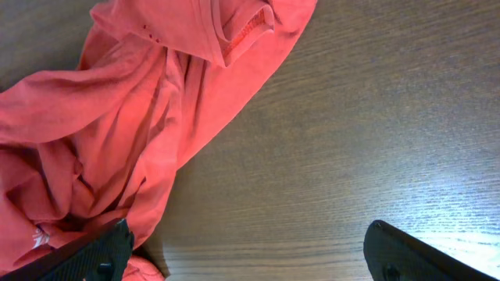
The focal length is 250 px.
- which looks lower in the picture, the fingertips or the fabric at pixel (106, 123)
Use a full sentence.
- In the picture, the fingertips appear lower than the fabric at pixel (106, 123).
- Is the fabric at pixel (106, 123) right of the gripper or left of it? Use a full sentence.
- To grasp the fabric at pixel (106, 123), the jaws have to slide left.
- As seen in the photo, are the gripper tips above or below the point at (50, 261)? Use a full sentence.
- In the photo, the gripper tips are above the point at (50, 261).
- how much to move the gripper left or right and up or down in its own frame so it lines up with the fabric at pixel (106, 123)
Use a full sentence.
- The alignment correction needed for the fabric at pixel (106, 123) in the gripper's frame is 154mm left and 26mm down.
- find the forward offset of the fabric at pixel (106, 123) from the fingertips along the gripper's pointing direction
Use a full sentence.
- Depth-wise, along the approach, the fabric at pixel (106, 123) lies in front of the fingers by 182mm.
